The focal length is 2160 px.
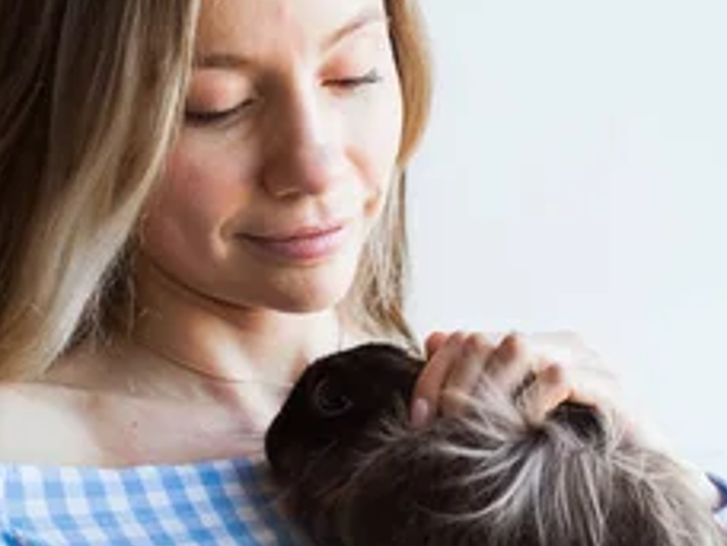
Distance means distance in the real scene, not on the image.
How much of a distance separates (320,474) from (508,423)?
0.47 ft

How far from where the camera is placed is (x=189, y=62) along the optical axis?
137 cm

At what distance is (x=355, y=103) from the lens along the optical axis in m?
1.45

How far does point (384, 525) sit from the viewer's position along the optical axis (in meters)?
1.29

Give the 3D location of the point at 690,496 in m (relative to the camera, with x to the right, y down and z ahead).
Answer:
(0.20, 0.14, 1.32)

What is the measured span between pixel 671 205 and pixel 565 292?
124 mm

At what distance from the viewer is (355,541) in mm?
1316

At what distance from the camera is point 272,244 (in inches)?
56.5

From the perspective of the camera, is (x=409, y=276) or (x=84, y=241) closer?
(x=84, y=241)

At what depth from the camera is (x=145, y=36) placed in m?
1.36

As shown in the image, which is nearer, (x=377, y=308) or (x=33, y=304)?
(x=33, y=304)

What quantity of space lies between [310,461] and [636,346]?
59cm

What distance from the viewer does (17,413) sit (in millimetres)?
1400

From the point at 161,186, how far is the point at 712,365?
69cm

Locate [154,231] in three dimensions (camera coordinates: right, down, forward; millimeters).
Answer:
(-140, -28, 1450)

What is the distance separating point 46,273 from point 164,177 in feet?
0.32

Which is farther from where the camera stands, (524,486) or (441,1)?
(441,1)

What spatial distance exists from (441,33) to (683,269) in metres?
0.30

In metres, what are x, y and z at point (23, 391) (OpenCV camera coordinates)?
(-0.22, 0.08, 1.42)

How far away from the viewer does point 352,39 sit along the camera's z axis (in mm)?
1430

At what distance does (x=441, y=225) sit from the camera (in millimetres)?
1875
